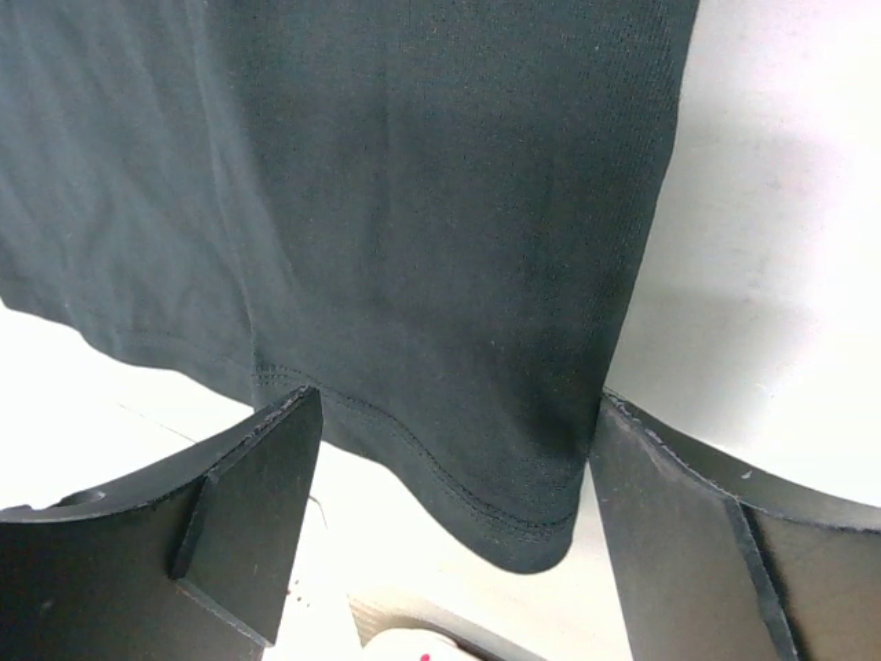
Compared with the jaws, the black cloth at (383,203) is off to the left.
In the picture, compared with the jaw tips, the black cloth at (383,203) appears higher.
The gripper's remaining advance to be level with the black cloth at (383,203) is 4.2 centimetres.
